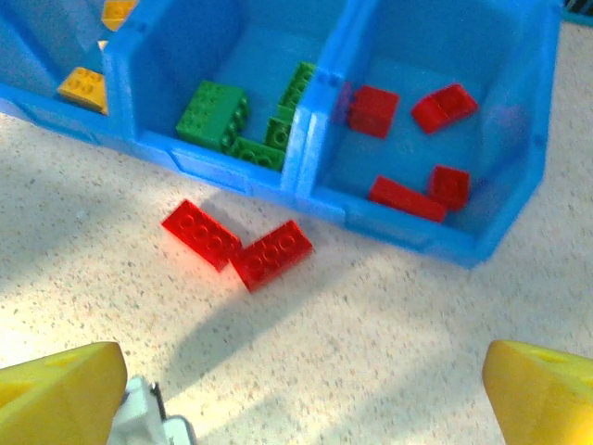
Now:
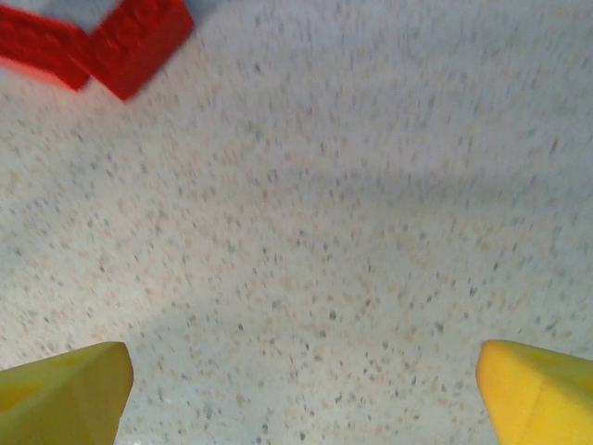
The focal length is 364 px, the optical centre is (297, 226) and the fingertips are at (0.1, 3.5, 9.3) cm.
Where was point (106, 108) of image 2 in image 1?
[233, 290]
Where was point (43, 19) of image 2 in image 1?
[215, 224]
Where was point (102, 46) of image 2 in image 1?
[251, 258]
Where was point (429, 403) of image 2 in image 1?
out of view
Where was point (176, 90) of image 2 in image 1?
[287, 295]
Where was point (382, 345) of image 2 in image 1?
out of view
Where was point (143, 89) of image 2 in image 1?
[263, 286]
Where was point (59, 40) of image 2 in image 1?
[222, 242]
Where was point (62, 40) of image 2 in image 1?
[224, 243]
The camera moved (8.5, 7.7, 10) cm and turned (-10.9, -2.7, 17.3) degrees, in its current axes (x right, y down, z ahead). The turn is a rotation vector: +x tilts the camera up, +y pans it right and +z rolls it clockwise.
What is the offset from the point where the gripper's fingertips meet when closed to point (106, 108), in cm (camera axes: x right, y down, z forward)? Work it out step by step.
Match in image 1: (233, 290)
Lens distortion: small
Without the rotation = (233, 290) rotated by (10.9, 2.7, -17.3) degrees = (262, 234)
Shift in x = 262 - 106 = 156 px
Pixels from centre = 262 - 297 = -35 px
Depth = (focal length · move right - pixels from centre · move ahead) / shift = (364 · 8.5 - (-35) · 10) / 156 = (3094 - (-350)) / 156 = 3444 / 156 = 22.1 cm
Right of the camera ≈ -11.8 cm
Down from the camera ≈ -7.2 cm
From the fingertips = (right, down, depth) - fingertips = (-11.8, -7.2, 22.1) - (0.1, 3.5, 9.3) = (-11.9, -10.7, 12.8) cm
Would the fingertips close on that exact spot? no
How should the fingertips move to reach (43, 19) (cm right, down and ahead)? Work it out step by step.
Match in image 1: (215, 224)
Lens distortion: small
Without the rotation = (215, 224) rotated by (10.9, 2.7, -17.3) degrees = (224, 178)
Shift in x = 224 - 43 = 181 px
Pixels from centre = 224 - 297 = -73 px
Depth = (focal length · move right - pixels from centre · move ahead) / shift = (364 · 8.5 - (-73) · 10) / 181 = (3094 - (-730)) / 181 = 3824 / 181 = 21.1 cm
Right of the camera ≈ -15.0 cm
Down from the camera ≈ -12.1 cm
From the fingertips = (right, down, depth) - fingertips = (-15.0, -12.1, 21.1) - (0.1, 3.5, 9.3) = (-15.1, -15.6, 11.8) cm
Would the fingertips close on that exact spot? no
